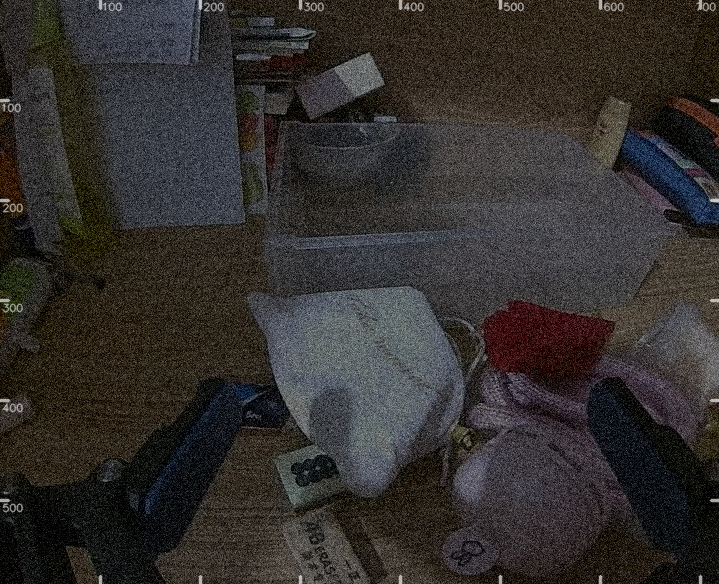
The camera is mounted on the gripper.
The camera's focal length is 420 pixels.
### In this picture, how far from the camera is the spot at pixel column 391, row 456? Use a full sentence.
The estimated depth of the spot at pixel column 391, row 456 from the camera is 5.3 in.

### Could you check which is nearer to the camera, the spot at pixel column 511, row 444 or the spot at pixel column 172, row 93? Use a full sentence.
Comparing the spot at pixel column 511, row 444 with the spot at pixel column 172, row 93, the nearer to the camera is the spot at pixel column 511, row 444.

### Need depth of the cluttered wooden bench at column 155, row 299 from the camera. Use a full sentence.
The cluttered wooden bench at column 155, row 299 lies at roughly 10.4 in from the camera.

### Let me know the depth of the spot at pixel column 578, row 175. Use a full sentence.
The camera is separated from the spot at pixel column 578, row 175 by 12.5 in.

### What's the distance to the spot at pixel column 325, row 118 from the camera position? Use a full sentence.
Seen from the camera, the spot at pixel column 325, row 118 lies at a depth of 13.2 in.

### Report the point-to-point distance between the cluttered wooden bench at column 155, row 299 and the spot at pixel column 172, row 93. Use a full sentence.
A straight line from the cluttered wooden bench at column 155, row 299 to the spot at pixel column 172, row 93 would be 5.7 in long.

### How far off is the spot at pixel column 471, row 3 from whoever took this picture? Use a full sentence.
From the look of it, the spot at pixel column 471, row 3 is 13.2 in from the camera.

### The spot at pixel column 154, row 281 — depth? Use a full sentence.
Relative to the camera, the spot at pixel column 154, row 281 sits at a depth of 10.9 in.

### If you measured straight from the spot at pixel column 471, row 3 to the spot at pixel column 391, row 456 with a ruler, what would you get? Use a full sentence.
Going straight from the spot at pixel column 471, row 3 to the spot at pixel column 391, row 456 covers 16.1 in.

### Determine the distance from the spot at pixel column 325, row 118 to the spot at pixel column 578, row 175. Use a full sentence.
The distance separating the spot at pixel column 325, row 118 and the spot at pixel column 578, row 175 is roughly 8.9 in.

